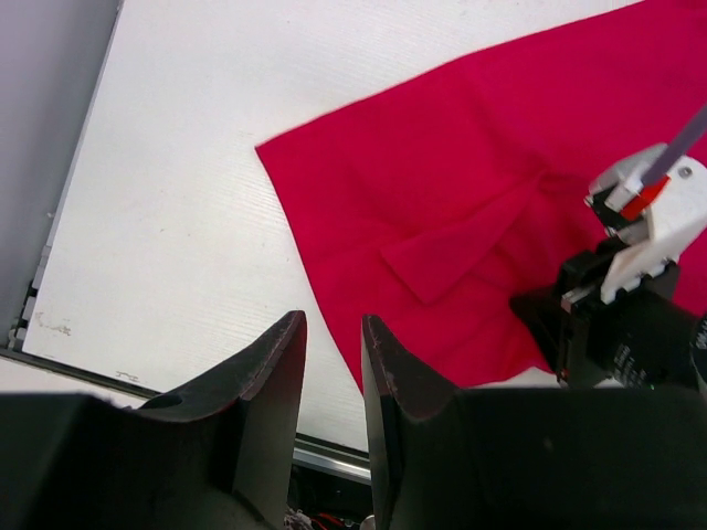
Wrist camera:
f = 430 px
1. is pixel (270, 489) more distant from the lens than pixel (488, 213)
No.
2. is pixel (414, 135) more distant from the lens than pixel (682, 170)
Yes.
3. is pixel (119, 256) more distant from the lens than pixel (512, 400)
Yes.
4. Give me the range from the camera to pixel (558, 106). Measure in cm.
~36.3 centimetres.
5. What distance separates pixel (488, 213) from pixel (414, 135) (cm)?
~9.1 centimetres.
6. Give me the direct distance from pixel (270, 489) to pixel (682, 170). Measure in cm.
~23.7 centimetres.
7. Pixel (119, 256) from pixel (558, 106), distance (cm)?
~39.8 centimetres.
